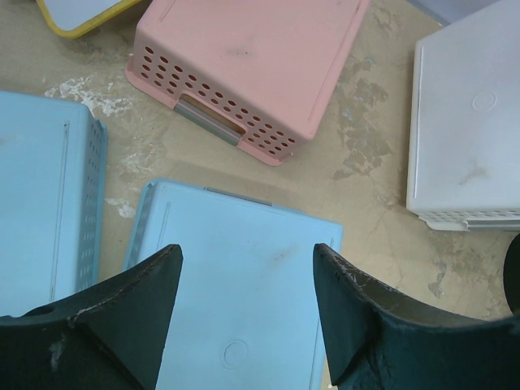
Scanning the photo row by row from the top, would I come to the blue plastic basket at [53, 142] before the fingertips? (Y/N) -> Y
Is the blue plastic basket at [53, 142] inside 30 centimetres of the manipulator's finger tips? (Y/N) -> Y
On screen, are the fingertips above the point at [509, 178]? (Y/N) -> N
